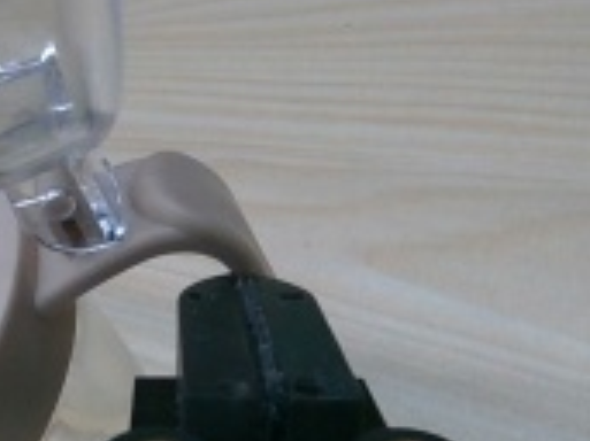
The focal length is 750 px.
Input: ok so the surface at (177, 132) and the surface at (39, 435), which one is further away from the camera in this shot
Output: The surface at (177, 132)
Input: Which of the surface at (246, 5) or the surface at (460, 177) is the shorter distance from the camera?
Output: The surface at (460, 177)
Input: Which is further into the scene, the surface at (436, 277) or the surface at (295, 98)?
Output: The surface at (295, 98)
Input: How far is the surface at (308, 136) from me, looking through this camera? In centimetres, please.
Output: Approx. 24.0 cm
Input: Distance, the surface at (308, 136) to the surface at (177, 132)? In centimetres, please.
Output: Approx. 4.8 cm
